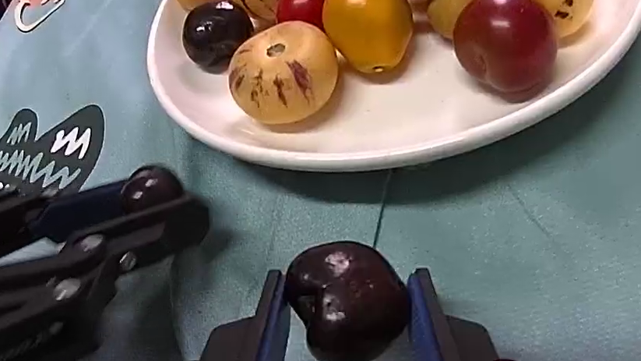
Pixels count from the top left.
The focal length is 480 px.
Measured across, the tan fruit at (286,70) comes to 1.8 inches.
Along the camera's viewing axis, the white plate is 7.4 inches out.
